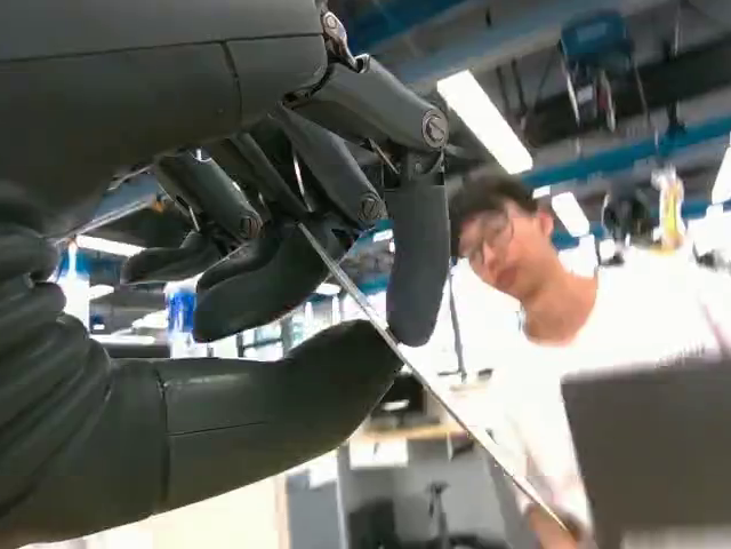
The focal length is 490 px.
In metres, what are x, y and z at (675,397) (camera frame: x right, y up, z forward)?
(0.165, -0.065, 0.244)

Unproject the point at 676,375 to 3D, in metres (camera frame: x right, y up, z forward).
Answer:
(0.165, -0.054, 0.243)

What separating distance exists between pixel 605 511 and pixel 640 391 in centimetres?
7.5

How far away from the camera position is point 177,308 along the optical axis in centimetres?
66.5

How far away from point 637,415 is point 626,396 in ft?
0.040

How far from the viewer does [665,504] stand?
0.250 metres

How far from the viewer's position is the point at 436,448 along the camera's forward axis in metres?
2.274

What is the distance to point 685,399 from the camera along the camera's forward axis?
0.242 metres

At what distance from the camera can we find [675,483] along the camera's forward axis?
0.247 m

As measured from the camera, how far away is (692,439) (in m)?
0.242

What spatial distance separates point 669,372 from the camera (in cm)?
24.5

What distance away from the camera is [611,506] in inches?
10.38

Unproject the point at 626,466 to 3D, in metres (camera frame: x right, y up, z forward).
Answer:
(0.146, -0.107, 0.258)

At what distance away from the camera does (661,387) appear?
0.810 feet
